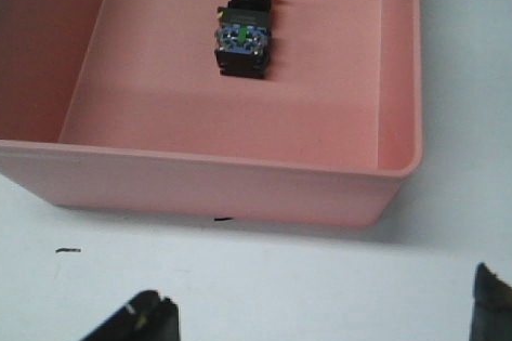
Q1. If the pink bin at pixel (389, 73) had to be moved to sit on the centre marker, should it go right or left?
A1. left

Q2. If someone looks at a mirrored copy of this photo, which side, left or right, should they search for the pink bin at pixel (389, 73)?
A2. left

